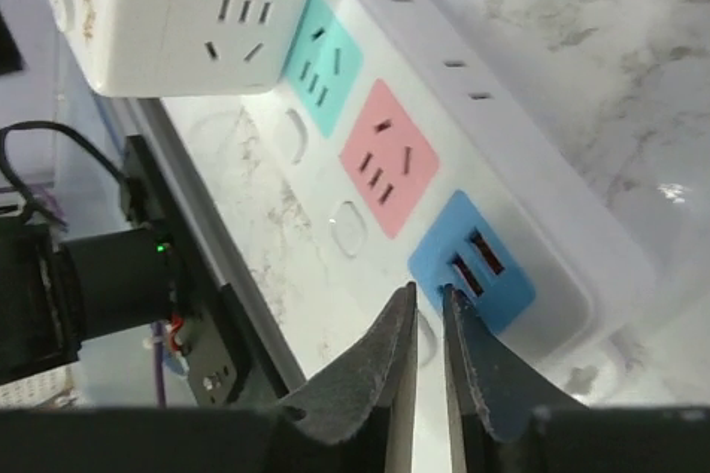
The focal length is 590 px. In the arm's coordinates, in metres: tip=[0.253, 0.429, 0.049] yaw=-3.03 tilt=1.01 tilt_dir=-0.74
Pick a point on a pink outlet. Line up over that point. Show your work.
Pink outlet: at (388, 158)
Spot straight below the gripper: (439, 299)
Gap right in the image ~ -0.024 m
Gap up in the image ~ 0.035 m
Image right, in the arm's axes = (cos(yaw), sin(yaw)) = (cos(-3.03), sin(-3.03)) = (-0.994, -0.111)
Image up, in the arm's axes = (-sin(yaw), cos(yaw)) = (0.111, -0.994)
Move = gap right * image right + gap up * image up = -0.024 * (-0.994, -0.111) + 0.035 * (0.111, -0.994) = (0.028, -0.032) m
Target = tip + move = (0.253, 0.429) + (0.028, -0.032) = (0.281, 0.397) m
Distance to move = sqrt(0.028**2 + (-0.032)**2) = 0.043 m
Lined up to begin with (within 0.02 m)? 0.043 >= 0.02, so no
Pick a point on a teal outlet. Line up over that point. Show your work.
Teal outlet: at (325, 58)
Spot straight below the gripper: (439, 299)
Gap right in the image ~ -0.051 m
Gap up in the image ~ 0.064 m
Image right, in the arm's axes = (cos(yaw), sin(yaw)) = (cos(-3.03), sin(-3.03)) = (-0.994, -0.111)
Image up, in the arm's axes = (-sin(yaw), cos(yaw)) = (0.111, -0.994)
Move = gap right * image right + gap up * image up = -0.051 * (-0.994, -0.111) + 0.064 * (0.111, -0.994) = (0.058, -0.058) m
Target = tip + move = (0.253, 0.429) + (0.058, -0.058) = (0.311, 0.371) m
Distance to move = sqrt(0.058**2 + (-0.058)**2) = 0.082 m
Lined up to begin with (within 0.02 m)? 0.082 >= 0.02, so no
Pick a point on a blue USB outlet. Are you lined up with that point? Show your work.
Blue USB outlet: at (461, 252)
Spot straight below the gripper: (439, 299)
Gap right in the image ~ 0.004 m
Gap up in the image ~ 0.013 m
Image right, in the arm's axes = (cos(yaw), sin(yaw)) = (cos(-3.03), sin(-3.03)) = (-0.994, -0.111)
Image up, in the arm's axes = (-sin(yaw), cos(yaw)) = (0.111, -0.994)
Move = gap right * image right + gap up * image up = 0.004 * (-0.994, -0.111) + 0.013 * (0.111, -0.994) = (-0.003, -0.013) m
Target = tip + move = (0.253, 0.429) + (-0.003, -0.013) = (0.250, 0.416) m
Distance to move = sqrt((-0.003)**2 + (-0.013)**2) = 0.013 m
Lined up (within 0.02 m)? 0.013 < 0.02, so yes
